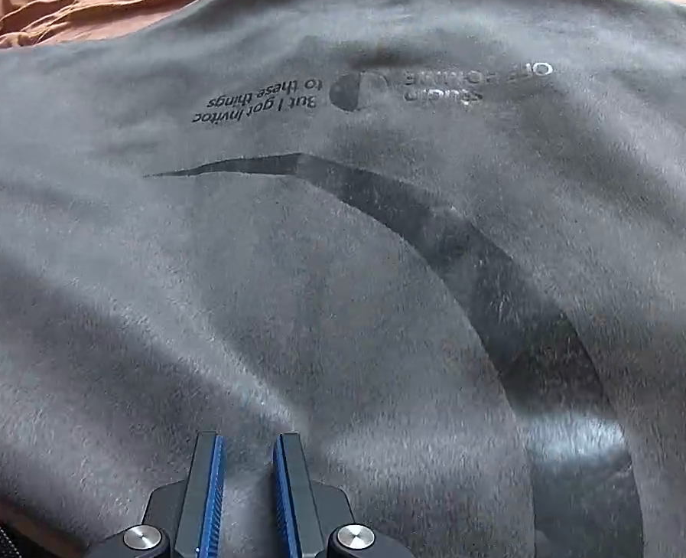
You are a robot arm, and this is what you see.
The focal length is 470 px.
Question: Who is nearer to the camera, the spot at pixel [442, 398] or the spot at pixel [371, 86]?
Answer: the spot at pixel [442, 398]

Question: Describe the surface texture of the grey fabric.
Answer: It looks soft and slightly fuzzy, with a short brushed nap.

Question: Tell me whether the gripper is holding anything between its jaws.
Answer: No, the jaws are open with nothing held between them.

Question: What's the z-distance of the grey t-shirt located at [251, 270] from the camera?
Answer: roughly 14.4 cm

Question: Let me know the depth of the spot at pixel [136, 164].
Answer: roughly 18.0 cm

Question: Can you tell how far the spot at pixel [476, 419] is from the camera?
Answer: roughly 10.8 cm

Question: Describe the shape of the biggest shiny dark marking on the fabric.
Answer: It is a curved crescent-like arc that tapers to a thin point at one end.

